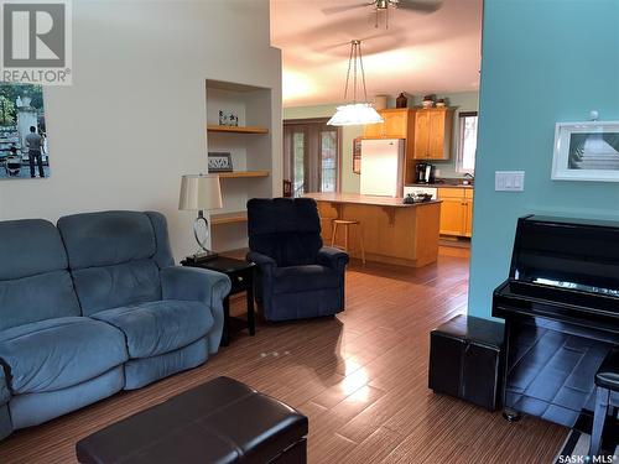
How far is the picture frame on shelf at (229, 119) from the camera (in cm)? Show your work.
Edges: (218, 118), (238, 118)
Actual size ≈ 20.9 cm
Size in the image = 238 - 218 = 20 px
Focal length ≈ 460 px
Depth = focal length × actual size / size in the image = 460 × 20.9 / 20 = 480.7 cm
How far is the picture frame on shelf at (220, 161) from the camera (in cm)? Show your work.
Edges: (207, 162), (232, 162)
Actual size ≈ 25.3 cm
Size in the image = 232 - 207 = 25 px
Depth = focal length × actual size / size in the image = 460 × 25.3 / 25 = 465.5 cm
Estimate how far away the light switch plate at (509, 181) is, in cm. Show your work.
Edges: (494, 181), (524, 181)
Actual size ≈ 17.4 cm
Size in the image = 524 - 494 = 30 px
Depth = focal length × actual size / size in the image = 460 × 17.4 / 30 = 266.8 cm
